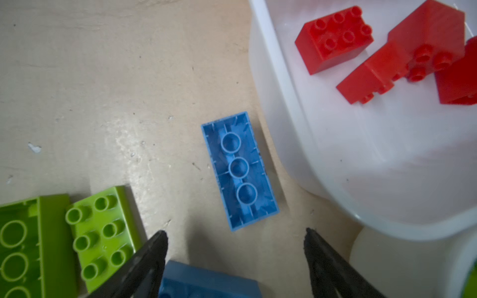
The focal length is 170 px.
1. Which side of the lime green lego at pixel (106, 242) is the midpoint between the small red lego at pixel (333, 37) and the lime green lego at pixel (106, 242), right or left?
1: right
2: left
1: right
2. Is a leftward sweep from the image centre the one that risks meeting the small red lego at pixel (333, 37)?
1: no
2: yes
1: no
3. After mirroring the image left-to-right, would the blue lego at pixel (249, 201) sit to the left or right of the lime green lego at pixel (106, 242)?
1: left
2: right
1: left
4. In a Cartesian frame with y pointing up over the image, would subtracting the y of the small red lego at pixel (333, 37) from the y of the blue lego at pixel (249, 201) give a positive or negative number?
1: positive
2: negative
2: negative
